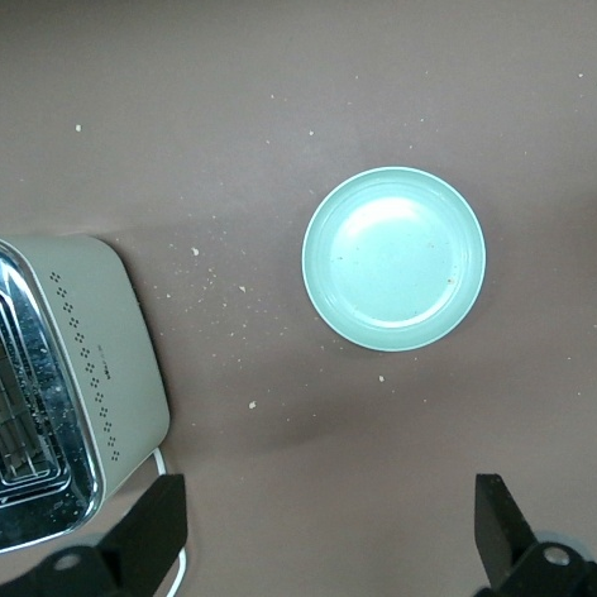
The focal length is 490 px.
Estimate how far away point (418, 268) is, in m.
0.548
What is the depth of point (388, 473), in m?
0.581
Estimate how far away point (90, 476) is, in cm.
38.5
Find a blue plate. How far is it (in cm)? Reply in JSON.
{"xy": [393, 248], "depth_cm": 54.4}
